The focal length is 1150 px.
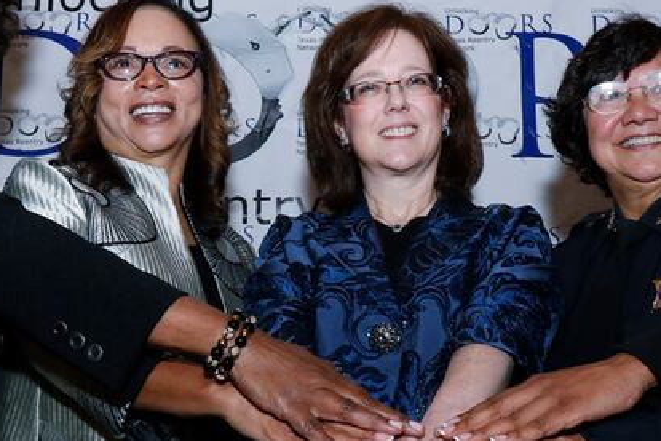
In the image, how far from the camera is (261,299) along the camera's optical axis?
1.91 m

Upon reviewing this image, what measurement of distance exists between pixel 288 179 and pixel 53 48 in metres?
0.73

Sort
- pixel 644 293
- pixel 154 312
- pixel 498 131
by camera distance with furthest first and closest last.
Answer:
pixel 498 131, pixel 644 293, pixel 154 312

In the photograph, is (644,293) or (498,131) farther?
(498,131)

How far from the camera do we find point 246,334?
5.46 ft

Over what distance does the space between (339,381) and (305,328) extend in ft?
0.75

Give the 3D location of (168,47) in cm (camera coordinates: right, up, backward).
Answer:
(-33, 35, -236)

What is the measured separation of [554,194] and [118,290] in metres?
1.78

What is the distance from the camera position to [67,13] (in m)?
3.22

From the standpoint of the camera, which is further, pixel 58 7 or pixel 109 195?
pixel 58 7

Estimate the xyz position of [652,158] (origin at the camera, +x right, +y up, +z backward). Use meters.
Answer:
(0.60, 0.11, -2.10)

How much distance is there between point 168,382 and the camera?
1.68 meters

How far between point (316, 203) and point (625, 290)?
61 centimetres

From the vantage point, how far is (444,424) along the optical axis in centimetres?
168

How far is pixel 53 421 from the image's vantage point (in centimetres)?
192

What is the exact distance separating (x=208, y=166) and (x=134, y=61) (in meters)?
0.28

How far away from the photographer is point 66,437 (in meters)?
1.89

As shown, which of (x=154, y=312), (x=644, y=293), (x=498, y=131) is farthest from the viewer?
(x=498, y=131)

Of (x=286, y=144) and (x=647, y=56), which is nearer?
(x=647, y=56)

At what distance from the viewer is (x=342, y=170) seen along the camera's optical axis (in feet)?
7.17

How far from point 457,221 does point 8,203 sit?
0.75 m

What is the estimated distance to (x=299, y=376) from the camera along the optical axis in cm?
164

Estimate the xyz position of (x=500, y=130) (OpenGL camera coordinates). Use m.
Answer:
(0.46, 0.25, -3.12)
